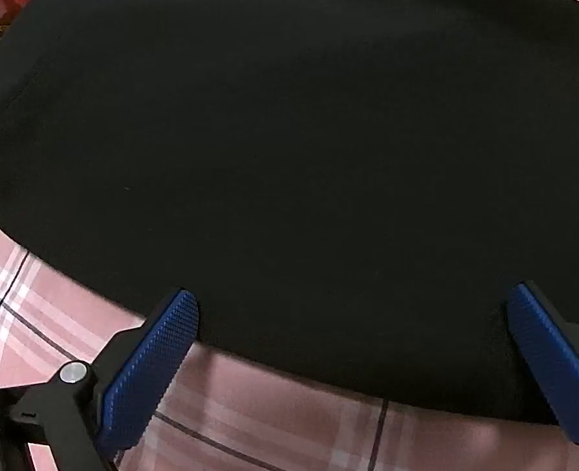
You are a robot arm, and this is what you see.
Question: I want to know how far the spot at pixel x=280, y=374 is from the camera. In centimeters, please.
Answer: 13.4 centimeters.

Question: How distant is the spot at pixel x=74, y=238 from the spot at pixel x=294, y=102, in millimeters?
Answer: 123 millimeters.

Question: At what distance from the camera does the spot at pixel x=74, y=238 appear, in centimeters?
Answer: 16.8 centimeters.

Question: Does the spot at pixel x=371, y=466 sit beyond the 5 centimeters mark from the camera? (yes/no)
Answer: Yes.

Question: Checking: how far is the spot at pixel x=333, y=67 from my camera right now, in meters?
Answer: 0.181 meters.

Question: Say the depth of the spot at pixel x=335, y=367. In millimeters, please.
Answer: 128 millimeters.

